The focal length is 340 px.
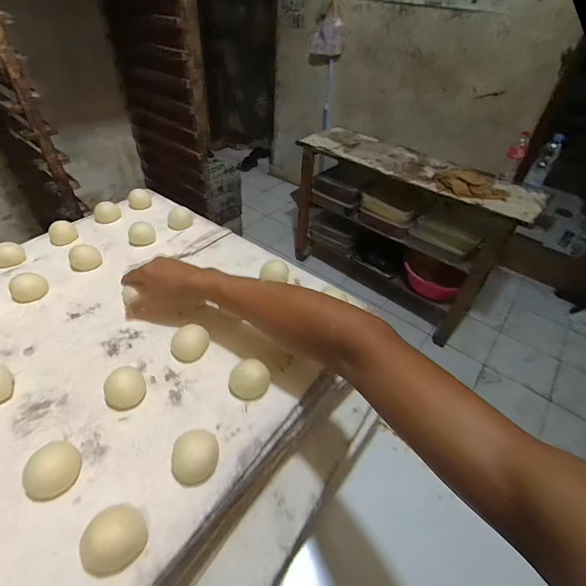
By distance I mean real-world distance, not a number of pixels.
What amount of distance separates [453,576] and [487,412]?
1.315 ft

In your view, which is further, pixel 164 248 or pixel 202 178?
pixel 202 178

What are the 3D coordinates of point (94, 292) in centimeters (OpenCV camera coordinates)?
(-31.1, -0.1, 51.6)

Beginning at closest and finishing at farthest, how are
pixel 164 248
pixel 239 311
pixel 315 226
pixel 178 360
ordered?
pixel 239 311, pixel 178 360, pixel 164 248, pixel 315 226

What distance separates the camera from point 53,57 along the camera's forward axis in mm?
1418

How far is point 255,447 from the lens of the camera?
14.51 inches

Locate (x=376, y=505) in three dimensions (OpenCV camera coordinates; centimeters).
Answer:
(12.9, 33.2, 54.7)

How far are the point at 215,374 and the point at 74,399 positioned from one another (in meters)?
0.163

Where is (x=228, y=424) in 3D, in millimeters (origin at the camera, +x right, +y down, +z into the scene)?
(-74, 148, 386)

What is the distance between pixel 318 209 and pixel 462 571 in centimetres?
174.0

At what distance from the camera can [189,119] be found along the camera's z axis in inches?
56.27

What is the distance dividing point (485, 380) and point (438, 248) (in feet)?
2.428

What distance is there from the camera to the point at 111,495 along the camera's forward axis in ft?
1.075

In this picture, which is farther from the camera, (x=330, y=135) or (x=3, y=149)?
(x=330, y=135)

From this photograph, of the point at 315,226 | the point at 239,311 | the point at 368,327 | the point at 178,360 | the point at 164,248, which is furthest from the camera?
the point at 315,226

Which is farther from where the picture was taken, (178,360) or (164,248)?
(164,248)

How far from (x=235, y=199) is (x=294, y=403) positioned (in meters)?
1.732

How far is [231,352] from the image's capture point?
18.08 inches

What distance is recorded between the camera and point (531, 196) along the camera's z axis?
1420mm

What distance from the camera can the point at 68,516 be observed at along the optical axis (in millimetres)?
313

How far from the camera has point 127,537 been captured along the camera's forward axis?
29.8 centimetres

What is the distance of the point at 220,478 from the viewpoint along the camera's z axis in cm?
34.3

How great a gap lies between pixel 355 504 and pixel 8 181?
6.122 ft
